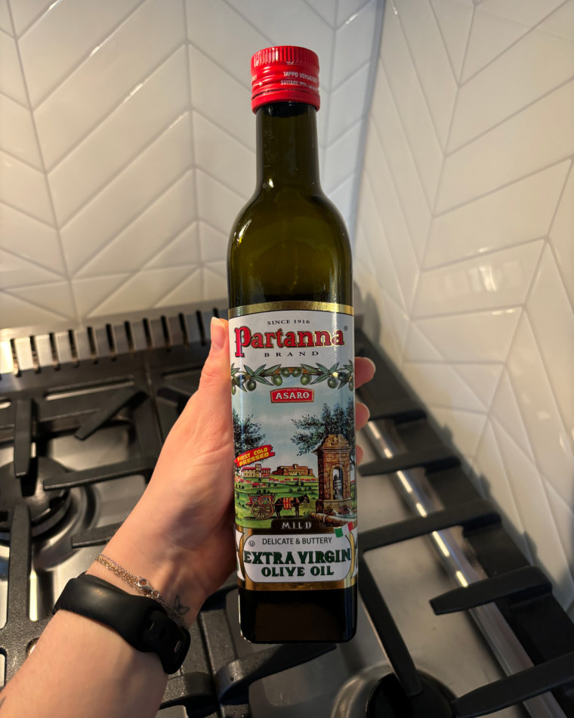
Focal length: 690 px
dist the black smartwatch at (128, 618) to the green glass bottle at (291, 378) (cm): 13.1
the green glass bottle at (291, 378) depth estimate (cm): 31.3
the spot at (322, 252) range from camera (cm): 32.5
